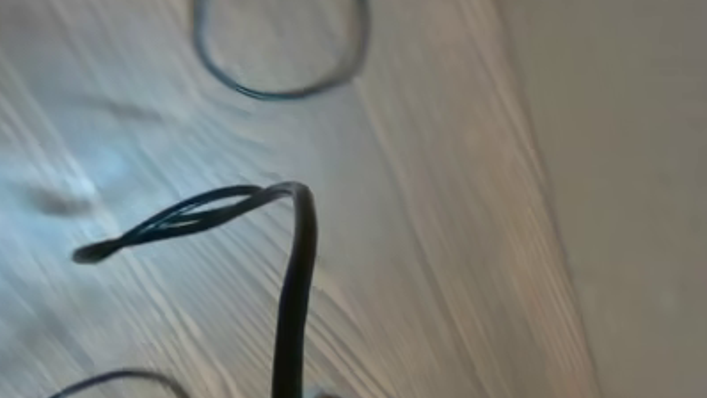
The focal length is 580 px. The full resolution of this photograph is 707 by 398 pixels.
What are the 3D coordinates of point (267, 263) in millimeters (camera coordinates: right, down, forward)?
(-69, 52, 452)

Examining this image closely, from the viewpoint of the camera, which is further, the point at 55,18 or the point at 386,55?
the point at 386,55

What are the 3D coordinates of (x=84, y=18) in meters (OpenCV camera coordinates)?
(-0.167, -0.112, 0.349)

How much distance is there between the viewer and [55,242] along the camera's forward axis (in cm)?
35.9

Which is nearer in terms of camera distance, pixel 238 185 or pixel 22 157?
pixel 22 157

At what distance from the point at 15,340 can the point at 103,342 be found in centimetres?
5.8

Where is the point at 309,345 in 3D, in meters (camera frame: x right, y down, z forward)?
(-0.038, 0.127, 0.491)

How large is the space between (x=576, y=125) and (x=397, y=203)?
0.604ft

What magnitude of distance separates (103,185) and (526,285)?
0.455 m

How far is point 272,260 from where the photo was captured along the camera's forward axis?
1.494 feet

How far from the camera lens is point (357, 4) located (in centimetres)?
45.9

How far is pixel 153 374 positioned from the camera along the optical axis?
0.413m

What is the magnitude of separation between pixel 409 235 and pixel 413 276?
0.041 meters

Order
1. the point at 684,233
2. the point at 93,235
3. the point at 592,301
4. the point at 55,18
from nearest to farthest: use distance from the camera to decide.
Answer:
1. the point at 55,18
2. the point at 93,235
3. the point at 684,233
4. the point at 592,301

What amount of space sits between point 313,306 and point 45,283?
0.214m

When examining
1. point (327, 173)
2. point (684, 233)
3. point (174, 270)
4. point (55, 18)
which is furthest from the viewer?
point (684, 233)

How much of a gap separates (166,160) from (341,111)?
14.8cm

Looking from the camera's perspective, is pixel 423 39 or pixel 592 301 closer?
pixel 423 39

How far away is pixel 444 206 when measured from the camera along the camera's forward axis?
550 millimetres

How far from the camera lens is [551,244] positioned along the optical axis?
65.2 centimetres

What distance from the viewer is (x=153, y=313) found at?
1.329 ft

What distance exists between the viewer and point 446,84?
0.524 metres

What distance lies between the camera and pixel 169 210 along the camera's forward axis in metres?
0.400
